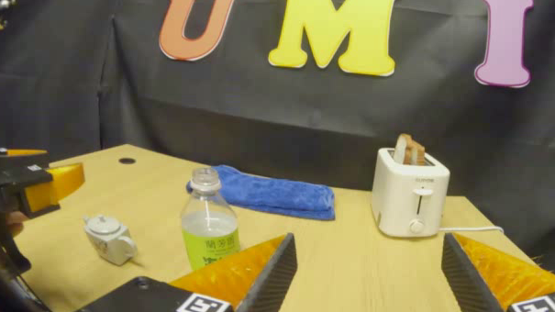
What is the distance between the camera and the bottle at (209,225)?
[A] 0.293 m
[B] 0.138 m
[A] 0.293 m
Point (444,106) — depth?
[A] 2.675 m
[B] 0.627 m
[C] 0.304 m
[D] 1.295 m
[B] 0.627 m
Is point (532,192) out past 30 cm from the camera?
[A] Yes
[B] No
[A] Yes
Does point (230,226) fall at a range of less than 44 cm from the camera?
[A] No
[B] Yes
[B] Yes
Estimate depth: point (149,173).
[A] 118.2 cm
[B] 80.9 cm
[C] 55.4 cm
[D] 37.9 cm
[B] 80.9 cm
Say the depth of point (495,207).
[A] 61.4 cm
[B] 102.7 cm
[A] 61.4 cm
